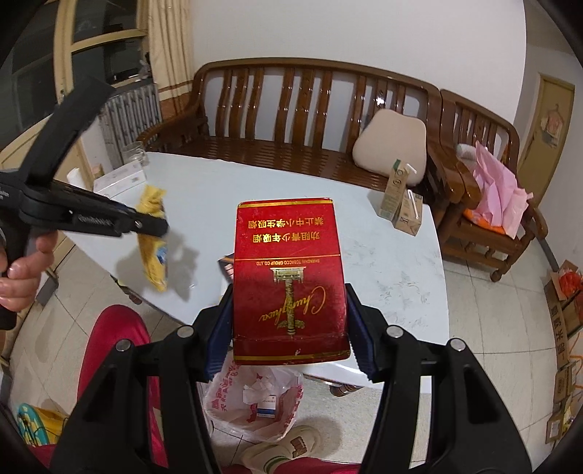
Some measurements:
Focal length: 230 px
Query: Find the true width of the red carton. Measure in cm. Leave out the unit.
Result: 5.2
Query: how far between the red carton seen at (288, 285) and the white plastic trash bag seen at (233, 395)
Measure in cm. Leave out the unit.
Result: 65.8
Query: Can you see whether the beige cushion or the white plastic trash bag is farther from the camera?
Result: beige cushion
